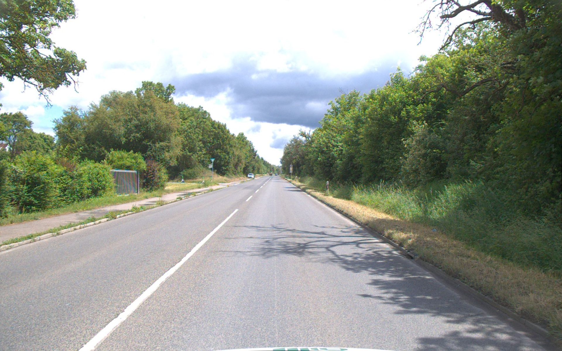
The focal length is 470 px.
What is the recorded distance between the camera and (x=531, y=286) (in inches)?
232

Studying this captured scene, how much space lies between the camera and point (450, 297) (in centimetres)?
609

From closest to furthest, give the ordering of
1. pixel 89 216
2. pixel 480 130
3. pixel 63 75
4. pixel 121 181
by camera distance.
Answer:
pixel 63 75 → pixel 89 216 → pixel 480 130 → pixel 121 181

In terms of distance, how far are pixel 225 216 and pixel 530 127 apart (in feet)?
33.4

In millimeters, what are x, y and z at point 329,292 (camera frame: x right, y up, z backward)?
(573, -1496, -6190)

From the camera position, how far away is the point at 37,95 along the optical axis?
50.6ft

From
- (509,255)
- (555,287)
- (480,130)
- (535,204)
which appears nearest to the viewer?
(555,287)

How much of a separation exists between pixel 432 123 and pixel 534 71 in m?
18.0

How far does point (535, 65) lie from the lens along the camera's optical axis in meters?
9.14

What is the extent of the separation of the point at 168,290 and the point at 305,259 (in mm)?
2979

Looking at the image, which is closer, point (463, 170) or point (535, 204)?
point (535, 204)

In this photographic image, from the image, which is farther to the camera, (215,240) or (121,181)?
(121,181)

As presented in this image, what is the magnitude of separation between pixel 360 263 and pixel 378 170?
2569 centimetres

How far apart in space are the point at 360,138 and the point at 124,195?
1743 centimetres

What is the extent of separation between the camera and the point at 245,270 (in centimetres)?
771

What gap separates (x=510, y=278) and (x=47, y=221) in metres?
14.8

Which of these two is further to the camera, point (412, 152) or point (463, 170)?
point (412, 152)

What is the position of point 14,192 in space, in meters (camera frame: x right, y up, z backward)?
(-10.00, -0.70, -17.43)

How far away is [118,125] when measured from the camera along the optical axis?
36.2 metres

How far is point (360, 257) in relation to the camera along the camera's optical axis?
8.88 m

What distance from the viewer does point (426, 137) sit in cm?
2347

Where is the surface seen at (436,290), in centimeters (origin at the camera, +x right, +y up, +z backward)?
(204, -151, -639)

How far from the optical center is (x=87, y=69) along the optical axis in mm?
16467
